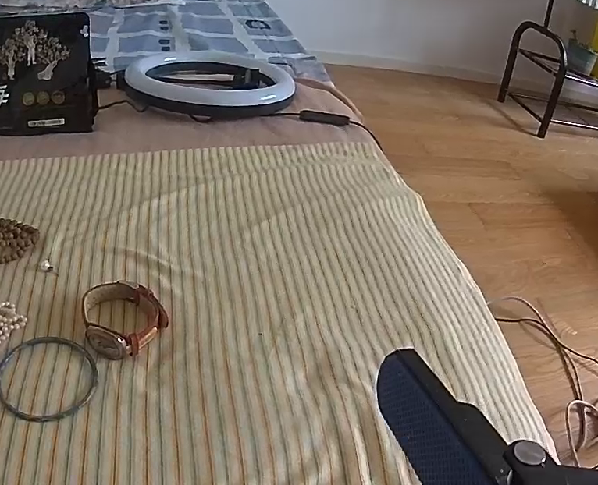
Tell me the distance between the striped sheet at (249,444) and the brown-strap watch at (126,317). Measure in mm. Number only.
135

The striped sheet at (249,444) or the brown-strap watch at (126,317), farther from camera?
brown-strap watch

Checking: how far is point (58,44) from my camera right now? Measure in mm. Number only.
482

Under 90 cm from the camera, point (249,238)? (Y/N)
Y

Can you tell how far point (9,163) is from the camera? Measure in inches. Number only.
17.6

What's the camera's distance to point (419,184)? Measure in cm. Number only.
124.3

